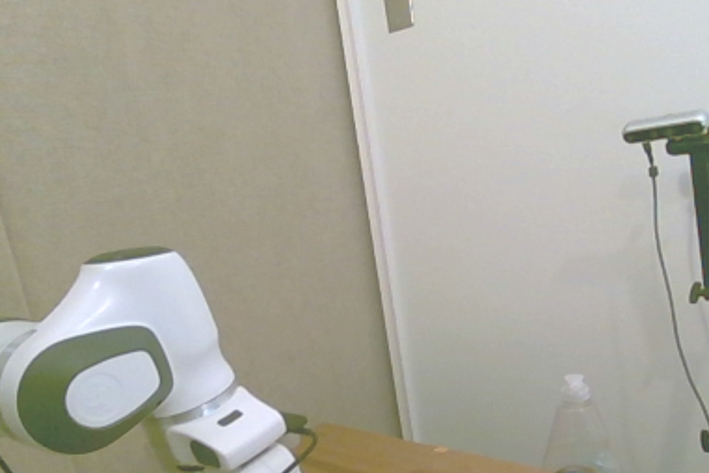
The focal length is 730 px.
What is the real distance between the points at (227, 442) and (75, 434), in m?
0.11
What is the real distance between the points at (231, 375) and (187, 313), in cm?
7.1
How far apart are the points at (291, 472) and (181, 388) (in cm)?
11.1
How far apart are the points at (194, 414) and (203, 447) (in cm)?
3.0
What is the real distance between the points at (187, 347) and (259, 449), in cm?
10.0
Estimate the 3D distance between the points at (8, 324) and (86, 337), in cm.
11.8
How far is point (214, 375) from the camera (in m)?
0.61
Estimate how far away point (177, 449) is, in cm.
60.2
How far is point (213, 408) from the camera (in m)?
0.60
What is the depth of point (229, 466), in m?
0.57
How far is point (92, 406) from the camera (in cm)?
51.5
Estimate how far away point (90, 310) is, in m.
0.54
